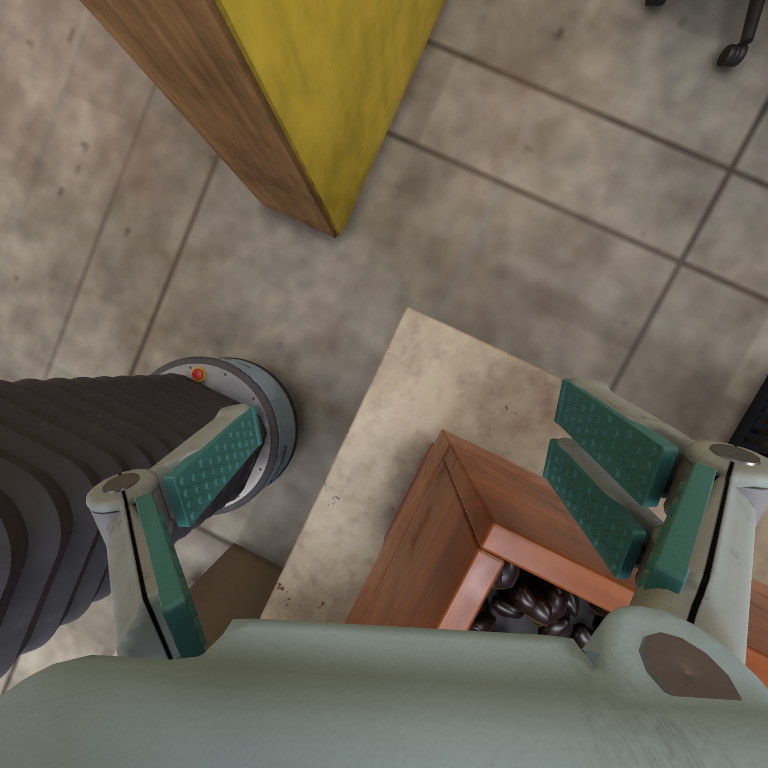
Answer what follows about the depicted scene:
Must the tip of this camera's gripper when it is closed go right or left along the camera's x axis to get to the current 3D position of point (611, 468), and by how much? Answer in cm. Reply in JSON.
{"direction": "right", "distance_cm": 5.8}

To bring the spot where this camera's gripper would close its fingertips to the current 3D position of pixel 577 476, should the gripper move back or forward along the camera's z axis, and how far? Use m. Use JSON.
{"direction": "back", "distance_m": 0.022}

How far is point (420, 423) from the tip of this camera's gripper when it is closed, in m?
0.304

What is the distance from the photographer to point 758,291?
1.041 m

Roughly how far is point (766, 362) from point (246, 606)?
191.3 cm

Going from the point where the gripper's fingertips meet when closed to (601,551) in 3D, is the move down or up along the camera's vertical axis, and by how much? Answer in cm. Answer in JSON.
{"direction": "down", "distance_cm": 3.4}

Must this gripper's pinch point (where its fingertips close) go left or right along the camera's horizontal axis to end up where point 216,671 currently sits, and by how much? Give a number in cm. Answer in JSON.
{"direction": "left", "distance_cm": 2.5}

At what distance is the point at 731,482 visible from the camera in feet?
0.202

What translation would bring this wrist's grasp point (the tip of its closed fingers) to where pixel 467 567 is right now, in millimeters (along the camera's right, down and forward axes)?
(31, 66, 12)

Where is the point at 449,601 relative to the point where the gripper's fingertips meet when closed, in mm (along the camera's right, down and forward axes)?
(23, 83, 14)

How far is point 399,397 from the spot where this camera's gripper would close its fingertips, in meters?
0.299

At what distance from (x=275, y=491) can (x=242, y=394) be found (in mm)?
468

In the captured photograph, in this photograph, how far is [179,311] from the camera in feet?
3.919

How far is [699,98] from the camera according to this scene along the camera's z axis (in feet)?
3.353

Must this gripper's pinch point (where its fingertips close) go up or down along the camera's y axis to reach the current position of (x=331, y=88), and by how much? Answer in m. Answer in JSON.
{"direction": "up", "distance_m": 0.683}

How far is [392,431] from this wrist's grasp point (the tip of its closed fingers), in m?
0.306

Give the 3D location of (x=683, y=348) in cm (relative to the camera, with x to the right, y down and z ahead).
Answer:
(103.0, -12.2, 106.8)

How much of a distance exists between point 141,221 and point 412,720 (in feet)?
5.317

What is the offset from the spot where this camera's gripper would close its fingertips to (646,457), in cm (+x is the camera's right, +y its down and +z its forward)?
(5.9, 0.1, -5.1)

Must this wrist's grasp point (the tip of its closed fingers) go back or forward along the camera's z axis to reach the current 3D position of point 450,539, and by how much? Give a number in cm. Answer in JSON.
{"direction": "forward", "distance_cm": 4.6}
